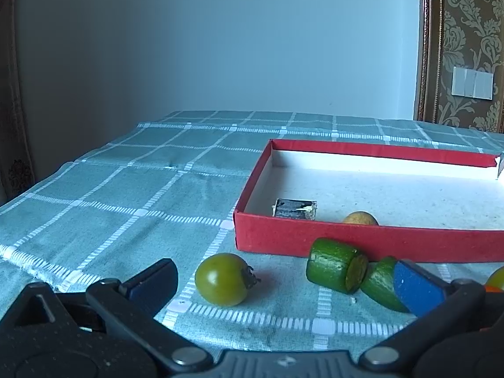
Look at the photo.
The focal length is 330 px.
Question: Determine whether the shallow red box or the green tomato seen at (225, 277) is closer to the camera.
Answer: green tomato

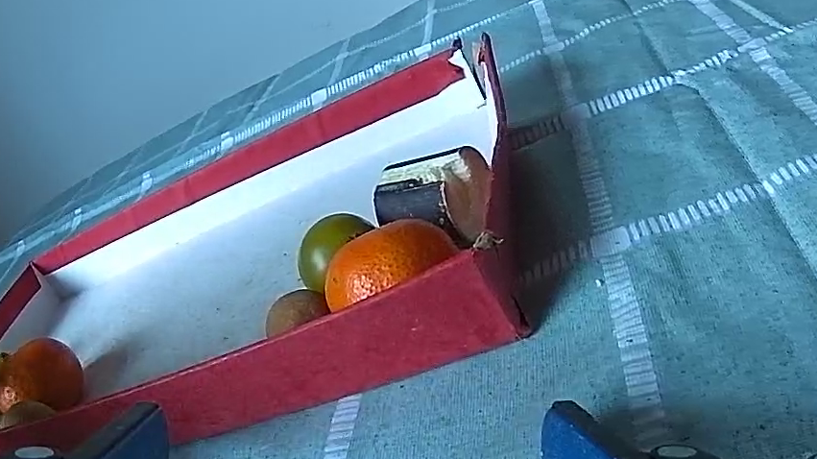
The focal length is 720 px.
Question: Determine whether the shallow red box or the orange seen at (403, 249) is closer to the camera.
Answer: orange

